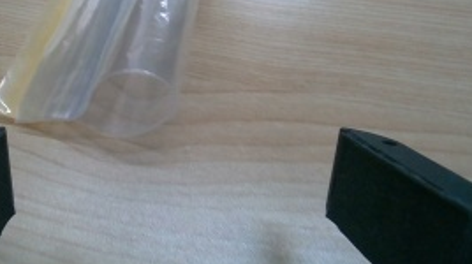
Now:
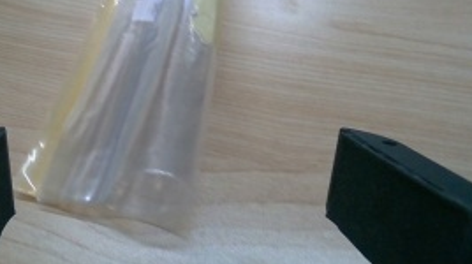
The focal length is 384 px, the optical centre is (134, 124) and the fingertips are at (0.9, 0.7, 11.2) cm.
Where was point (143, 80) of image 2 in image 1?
[125, 4]
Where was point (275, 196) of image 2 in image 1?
[262, 114]
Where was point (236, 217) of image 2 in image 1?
[223, 135]
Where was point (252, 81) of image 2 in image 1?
[239, 8]
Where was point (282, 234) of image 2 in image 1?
[269, 150]
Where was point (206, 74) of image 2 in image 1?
out of view
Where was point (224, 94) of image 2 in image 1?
[209, 20]
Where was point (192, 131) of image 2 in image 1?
[174, 51]
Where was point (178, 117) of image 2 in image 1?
[161, 37]
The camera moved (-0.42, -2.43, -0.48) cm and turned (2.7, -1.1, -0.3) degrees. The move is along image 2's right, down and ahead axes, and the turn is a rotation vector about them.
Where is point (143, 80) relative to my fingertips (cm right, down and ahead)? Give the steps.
In image 1: (125, 4)
Lens distortion: small
With the camera's turn undone = (125, 4) rotated by (-2.7, 1.1, 0.3) degrees = (133, 24)
Shift in y = 24 - 80 = -56 px
Pixels from centre = 24 - 124 = -100 px
Depth = (focal length * move down - pixels from centre * move ahead) / shift = (384 * (-2.43) - (-100) * (-0.48)) / (-56) = (-933.12 - 48) / (-56) = -981.12 / (-56) = 17.5 cm
Right of the camera = (x - centre x) * depth / focal length = (143 - 134) * 17.5 / 384 = 0.4 cm
Down from the camera = (y - centre y) * depth / focal length = (80 - 124) * 17.5 / 384 = -2.0 cm
Offset = (right, down, depth) - fingertips = (0.4, -2.0, 17.5) - (0.9, 0.7, 11.2) = (-0.5, -2.7, 6.3) cm
If I closed now, would that point be between the fingertips? no
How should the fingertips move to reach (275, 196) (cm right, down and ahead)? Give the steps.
In image 1: (262, 114)
Lens distortion: small
With the camera's turn undone = (262, 114) rotated by (-2.7, 1.1, 0.3) degrees = (270, 133)
Shift in y = 133 - 196 = -63 px
Pixels from centre = 133 - 124 = 9 px
Depth = (focal length * move down - pixels from centre * move ahead) / shift = (384 * (-2.43) - 9 * (-0.48)) / (-63) = (-933.12 - (-4.32)) / (-63) = -928.8 / (-63) = 14.7 cm
Right of the camera = (x - centre x) * depth / focal length = (275 - 134) * 14.7 / 384 = 5.4 cm
Down from the camera = (y - centre y) * depth / focal length = (196 - 124) * 14.7 / 384 = 2.8 cm
Offset = (right, down, depth) - fingertips = (5.4, 2.8, 14.7) - (0.9, 0.7, 11.2) = (4.5, 2.1, 3.5) cm
If I closed now, would that point be between the fingertips? no
